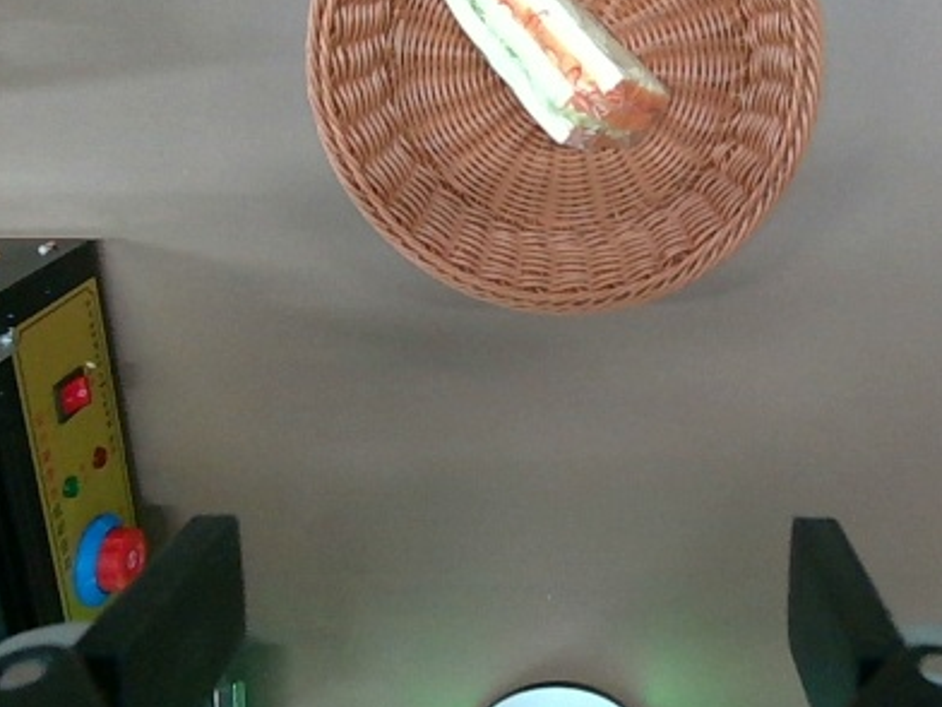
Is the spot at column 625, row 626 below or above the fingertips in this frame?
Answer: Below.
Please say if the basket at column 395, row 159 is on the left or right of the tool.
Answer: Left.
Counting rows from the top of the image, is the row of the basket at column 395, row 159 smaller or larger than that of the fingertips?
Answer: Smaller.
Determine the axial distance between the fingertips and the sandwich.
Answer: 33.6 cm.
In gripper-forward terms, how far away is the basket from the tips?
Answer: 42.4 cm.
